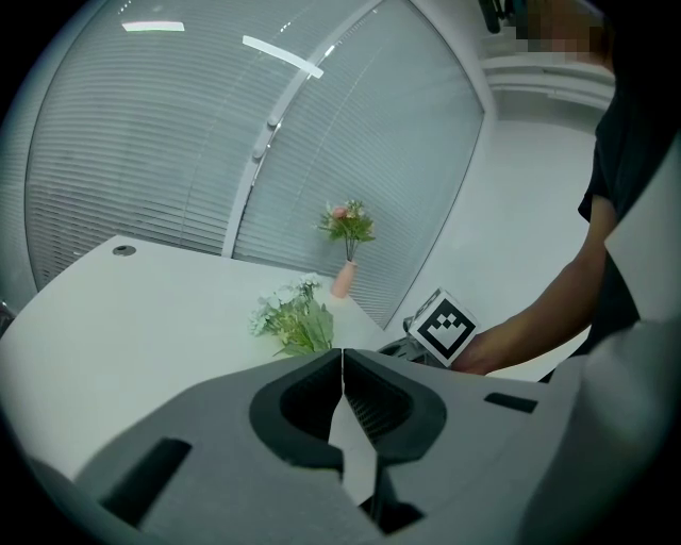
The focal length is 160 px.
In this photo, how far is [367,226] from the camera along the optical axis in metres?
0.450

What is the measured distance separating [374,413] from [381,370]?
0.087 feet

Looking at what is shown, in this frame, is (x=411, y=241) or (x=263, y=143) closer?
(x=263, y=143)

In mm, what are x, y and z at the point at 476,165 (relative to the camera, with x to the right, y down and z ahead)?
(958, -750, 808)

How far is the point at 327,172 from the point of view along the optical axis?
0.508m

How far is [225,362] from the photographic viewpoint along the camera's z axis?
18.9 centimetres

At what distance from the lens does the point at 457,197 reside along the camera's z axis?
0.910 meters

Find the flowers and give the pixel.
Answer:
(294, 318)

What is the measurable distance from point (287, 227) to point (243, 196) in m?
0.178

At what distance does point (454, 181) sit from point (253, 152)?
1.135 metres

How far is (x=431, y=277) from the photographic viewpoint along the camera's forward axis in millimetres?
1002

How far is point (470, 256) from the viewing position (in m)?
0.836

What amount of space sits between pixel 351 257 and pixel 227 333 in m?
0.402

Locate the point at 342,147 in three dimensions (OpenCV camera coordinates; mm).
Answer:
(5, -439, 485)

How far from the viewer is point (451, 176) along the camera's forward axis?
806mm

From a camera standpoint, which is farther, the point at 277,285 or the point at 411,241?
the point at 411,241

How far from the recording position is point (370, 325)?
471 millimetres

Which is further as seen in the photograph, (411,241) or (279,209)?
(411,241)
